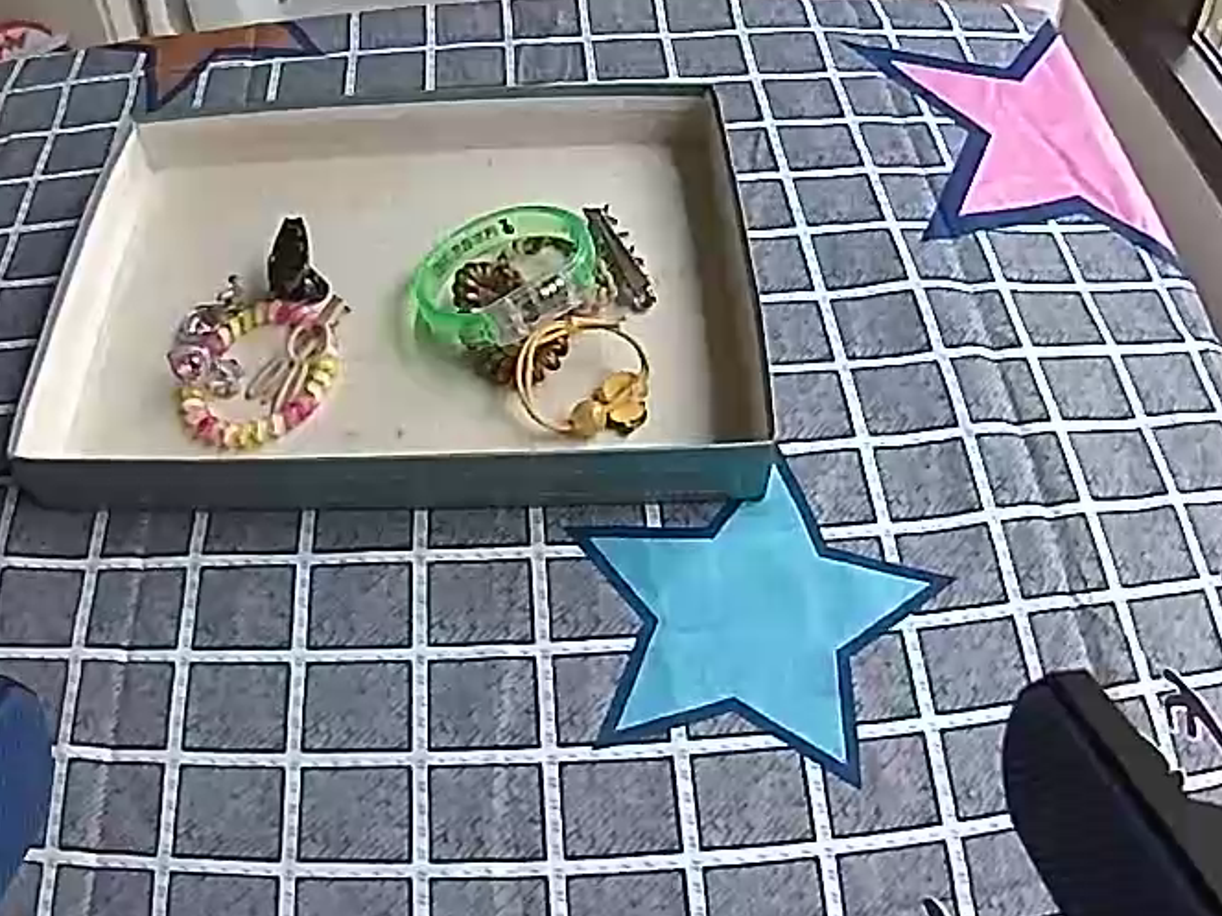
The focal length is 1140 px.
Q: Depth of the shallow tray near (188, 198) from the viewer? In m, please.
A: The shallow tray near (188, 198) sits about 0.547 metres away.
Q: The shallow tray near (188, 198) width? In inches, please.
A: About 12.0 inches.
